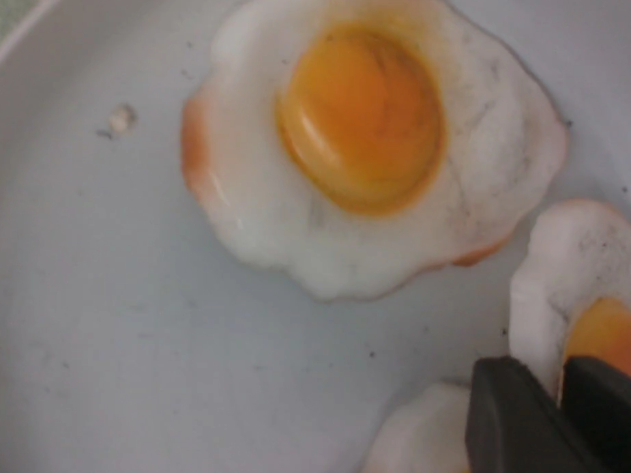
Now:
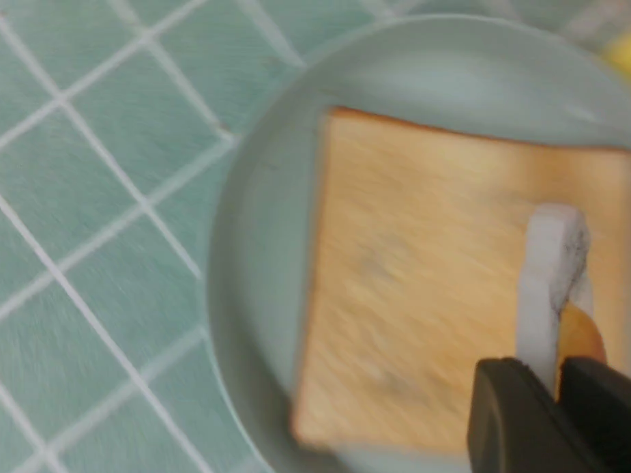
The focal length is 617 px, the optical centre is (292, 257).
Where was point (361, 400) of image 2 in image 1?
out of view
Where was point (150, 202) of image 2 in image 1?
out of view
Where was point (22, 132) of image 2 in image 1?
out of view
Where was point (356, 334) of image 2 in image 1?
out of view
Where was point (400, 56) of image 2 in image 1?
out of view
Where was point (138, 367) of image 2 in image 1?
out of view
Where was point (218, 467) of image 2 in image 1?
out of view
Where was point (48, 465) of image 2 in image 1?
out of view
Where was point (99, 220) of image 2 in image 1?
out of view
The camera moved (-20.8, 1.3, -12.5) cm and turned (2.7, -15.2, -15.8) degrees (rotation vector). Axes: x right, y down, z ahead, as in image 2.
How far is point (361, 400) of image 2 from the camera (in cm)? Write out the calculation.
Same point in image 1: out of view, so can't triangulate
Estimated depth ≈ 20.8 cm
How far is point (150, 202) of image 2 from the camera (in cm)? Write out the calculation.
Same point in image 1: out of view, so can't triangulate
Estimated depth ≈ 23.7 cm
